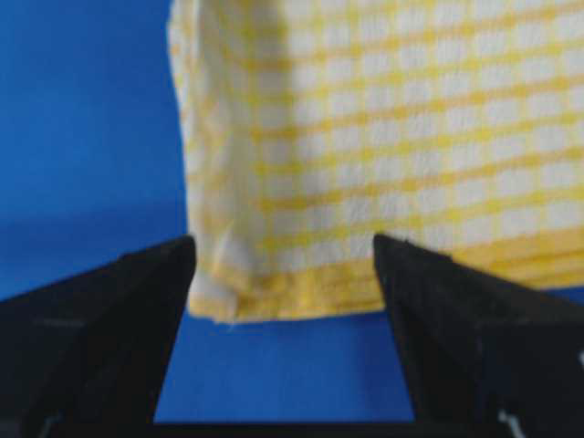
In terms of depth, which comes first from the camera: the cloth seen at [315, 173] or the spot at [60, 83]?

The cloth seen at [315, 173]

How far from the camera would you say the spot at [185, 136] is? (in millimetres)

Approx. 224 millimeters

Does the spot at [313, 367] lie beyond 300 millimeters of the camera?

No

